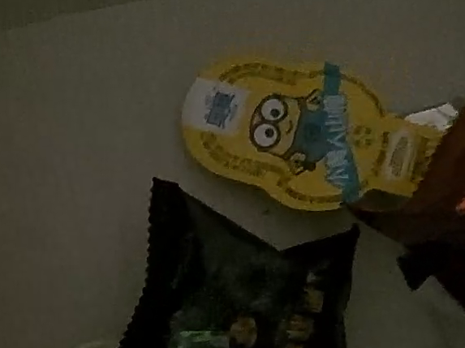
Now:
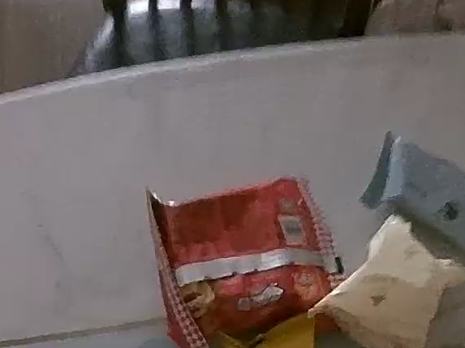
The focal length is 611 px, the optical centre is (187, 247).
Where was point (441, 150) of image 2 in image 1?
out of view
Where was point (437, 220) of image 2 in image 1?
out of view
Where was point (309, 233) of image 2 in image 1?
out of view
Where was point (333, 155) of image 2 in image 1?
out of view
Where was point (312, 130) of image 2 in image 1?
out of view
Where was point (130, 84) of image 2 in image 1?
out of view
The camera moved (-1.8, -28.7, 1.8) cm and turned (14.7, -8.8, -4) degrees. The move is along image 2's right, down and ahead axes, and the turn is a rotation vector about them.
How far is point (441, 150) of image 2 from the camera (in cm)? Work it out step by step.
In image 1: out of view, so can't triangulate
Estimated depth ≈ 37.9 cm
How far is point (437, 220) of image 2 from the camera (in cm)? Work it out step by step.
In image 1: out of view, so can't triangulate
Estimated depth ≈ 33.7 cm
